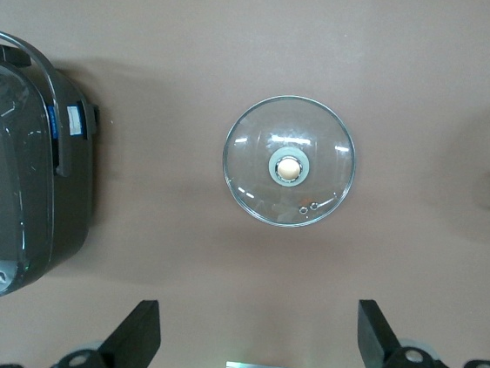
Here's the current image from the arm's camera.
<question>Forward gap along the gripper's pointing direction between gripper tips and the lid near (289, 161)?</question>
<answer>approx. 41.1 centimetres</answer>
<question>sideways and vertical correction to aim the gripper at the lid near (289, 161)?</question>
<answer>right by 2.3 centimetres / up by 5.7 centimetres</answer>
